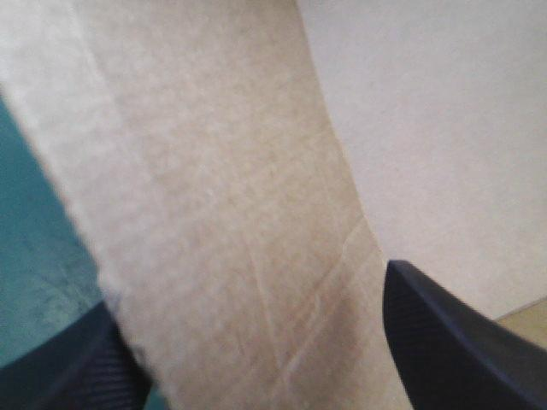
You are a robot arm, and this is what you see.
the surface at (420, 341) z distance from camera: 9.5 cm
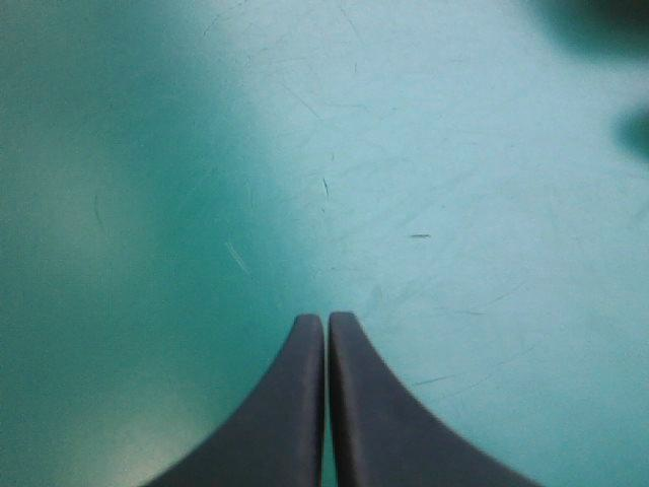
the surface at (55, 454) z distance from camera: 21.4 cm
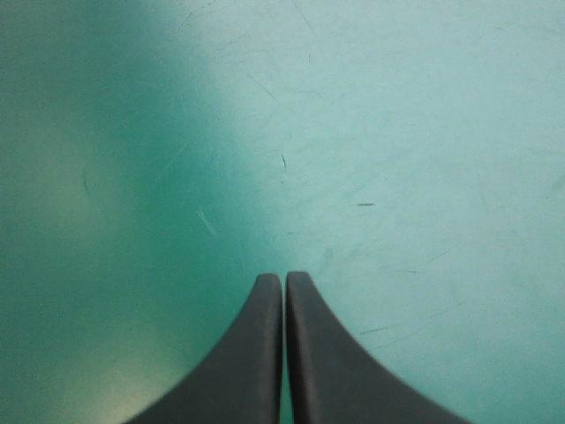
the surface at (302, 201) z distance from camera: 23.4 cm
